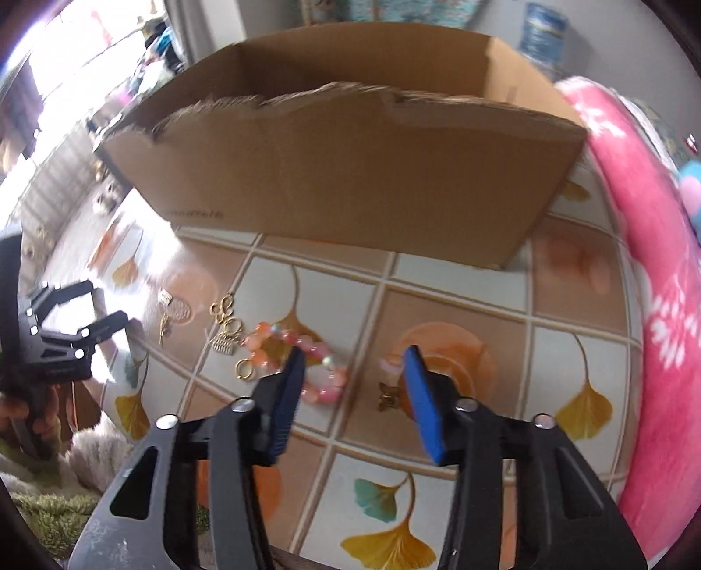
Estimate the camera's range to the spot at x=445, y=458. 6.3 centimetres
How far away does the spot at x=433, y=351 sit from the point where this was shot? 14.3 centimetres
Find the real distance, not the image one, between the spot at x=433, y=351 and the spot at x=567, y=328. 9.5 centimetres
